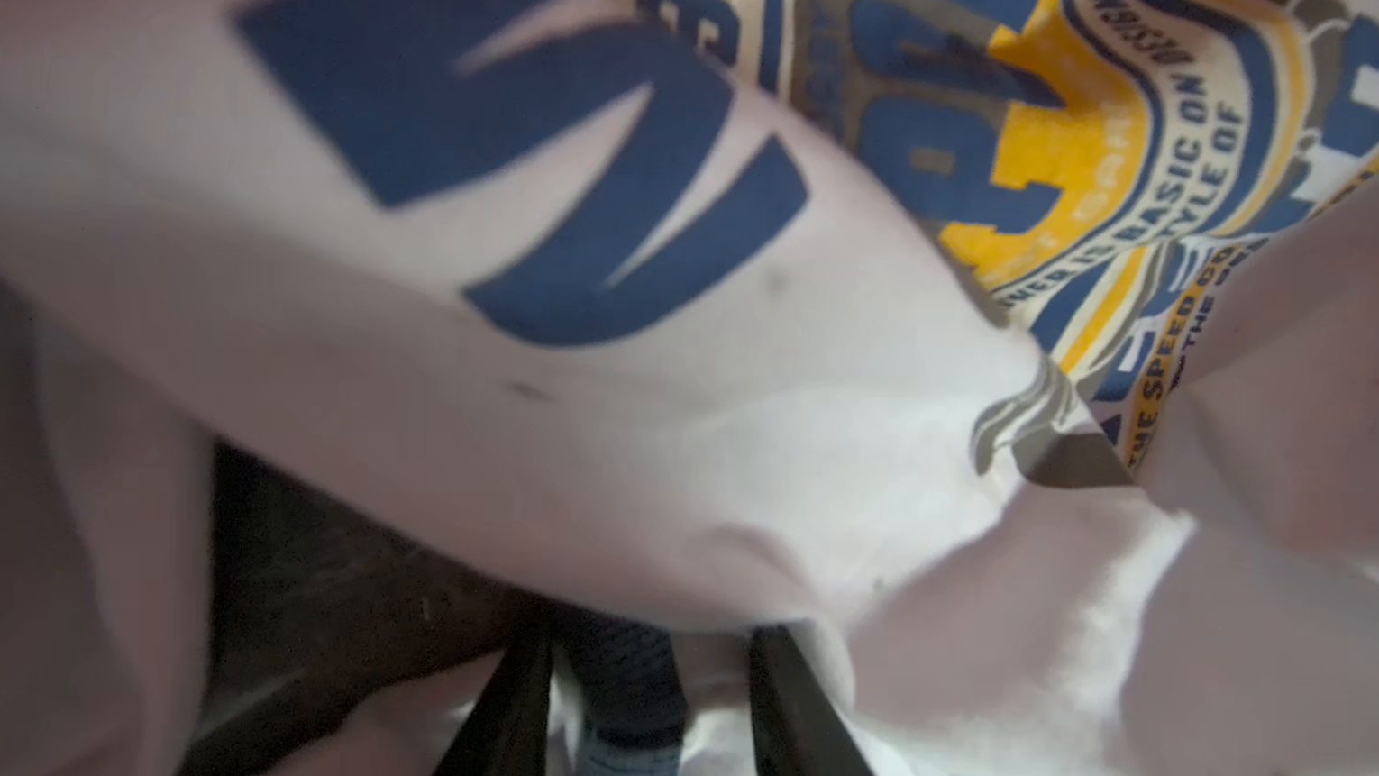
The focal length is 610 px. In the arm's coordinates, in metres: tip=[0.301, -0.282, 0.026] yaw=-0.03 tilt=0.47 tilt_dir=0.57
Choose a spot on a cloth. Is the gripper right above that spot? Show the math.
Cloth: at (1074, 69)
Where the gripper would land: (645, 660)
Error right in the picture ≈ 0.059 m
Error up in the picture ≈ 0.082 m
Picture right, in the arm's axes = (cos(yaw), sin(yaw)) = (cos(-0.03), sin(-0.03)) = (1.000, -0.030)
Picture up, in the arm's axes = (-sin(yaw), cos(yaw)) = (0.030, 1.000)
Move = error right × picture right + error up × picture up = 0.059 × (1.000, -0.030) + 0.082 × (0.030, 1.000) = (0.061, 0.080) m
New position = tip + move = (0.301, -0.282) + (0.061, 0.080) = (0.362, -0.202) m
Distance to move = √(0.061² + 0.080²) = 0.101 m
Lined up (within 0.02 m)? 0.101 ≥ 0.02, so no
